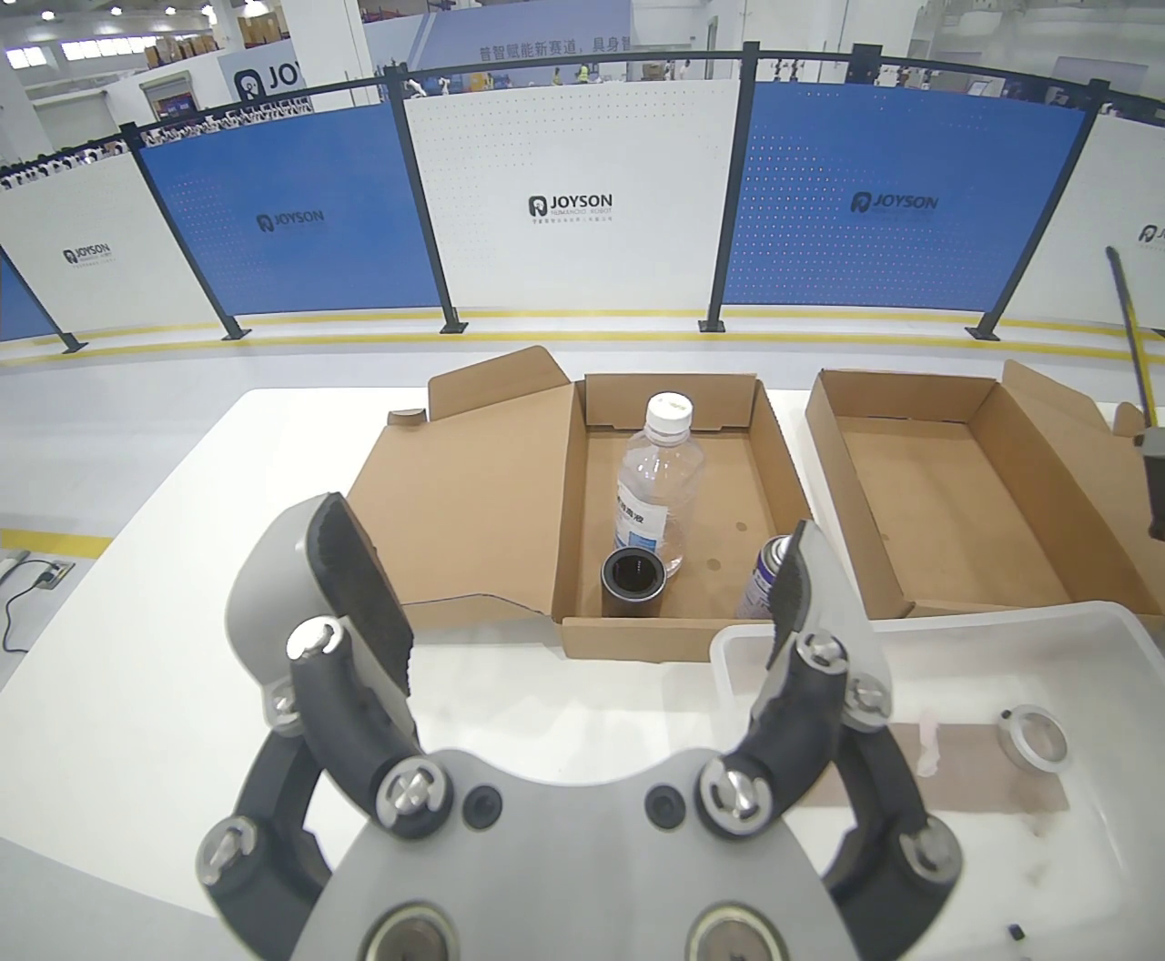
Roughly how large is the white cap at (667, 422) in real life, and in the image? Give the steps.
True size ≈ 3.6 cm
Endpoints: (665, 445), (672, 392)
Size in the image = √((672 − 665)² + (445 − 392)²) = 53 px
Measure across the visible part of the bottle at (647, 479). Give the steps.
True size ≈ 5.8 cm
Endpoints: (619, 473), (696, 490)
Size in the image = √((696 − 619)² + (490 − 473)²) = 79 px
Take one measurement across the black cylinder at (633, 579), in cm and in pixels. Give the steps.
True size ≈ 5.4 cm
Endpoints: (633, 547), (633, 616)
Size in the image = 616 − 547 = 69 px
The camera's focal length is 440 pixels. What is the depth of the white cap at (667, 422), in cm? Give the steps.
Depth = focal length × true size ÷ size in the image = 440 × 3.6 ÷ 53 = 29.9 cm
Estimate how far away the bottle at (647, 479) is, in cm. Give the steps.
Depth = focal length × true size ÷ size in the image = 440 × 5.8 ÷ 79 = 32.3 cm
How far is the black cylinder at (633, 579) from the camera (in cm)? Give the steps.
Depth = focal length × true size ÷ size in the image = 440 × 5.4 ÷ 69 = 34.4 cm
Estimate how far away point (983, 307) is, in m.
2.109
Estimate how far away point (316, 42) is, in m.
2.000
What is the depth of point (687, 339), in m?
2.252
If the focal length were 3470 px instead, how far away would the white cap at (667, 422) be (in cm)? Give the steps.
Depth = focal length × true size ÷ size in the image = 3470 × 3.6 ÷ 53 = 235.7 cm
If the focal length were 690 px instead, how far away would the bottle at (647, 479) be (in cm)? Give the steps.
Depth = focal length × true size ÷ size in the image = 690 × 5.8 ÷ 79 = 50.7 cm
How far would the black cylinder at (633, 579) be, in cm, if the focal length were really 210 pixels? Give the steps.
Depth = focal length × true size ÷ size in the image = 210 × 5.4 ÷ 69 = 16.4 cm
